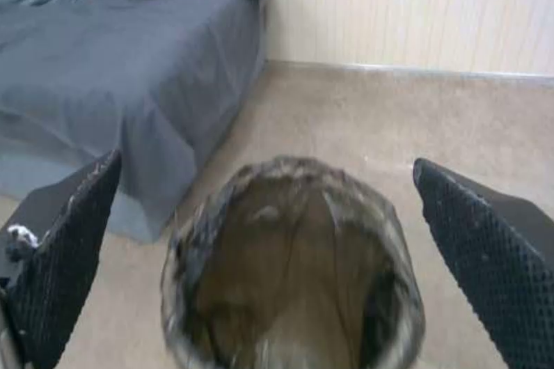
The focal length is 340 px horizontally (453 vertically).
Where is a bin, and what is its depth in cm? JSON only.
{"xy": [187, 257], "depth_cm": 37.5}
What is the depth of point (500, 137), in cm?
82.9
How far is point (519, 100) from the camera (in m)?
0.915
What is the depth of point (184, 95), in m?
0.695
